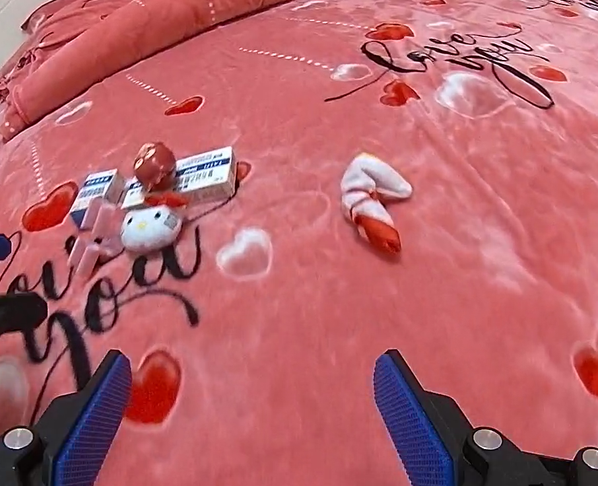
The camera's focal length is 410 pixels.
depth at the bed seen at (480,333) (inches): 9
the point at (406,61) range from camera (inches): 20
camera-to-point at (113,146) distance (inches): 20
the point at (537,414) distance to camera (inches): 7
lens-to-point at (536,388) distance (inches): 8
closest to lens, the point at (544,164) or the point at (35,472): point at (35,472)
